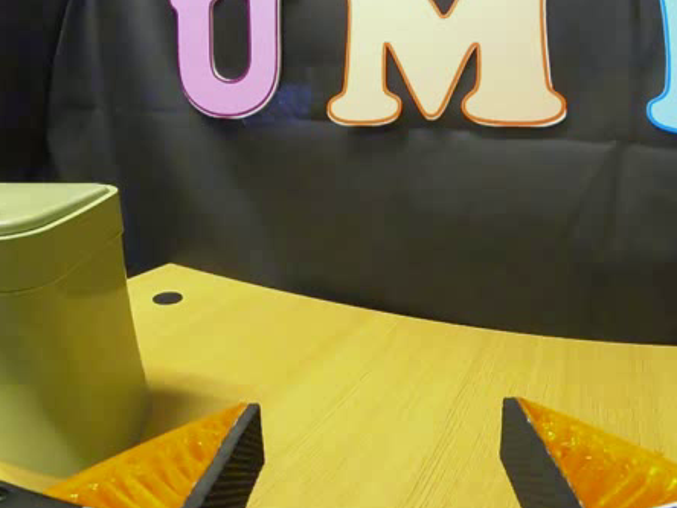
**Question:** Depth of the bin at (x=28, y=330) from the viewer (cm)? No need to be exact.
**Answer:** 30 cm

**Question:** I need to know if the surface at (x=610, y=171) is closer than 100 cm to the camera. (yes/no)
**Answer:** yes

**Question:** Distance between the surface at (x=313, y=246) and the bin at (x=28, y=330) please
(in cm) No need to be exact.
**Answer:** 59 cm

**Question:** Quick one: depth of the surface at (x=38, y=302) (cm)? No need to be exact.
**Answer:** 30 cm

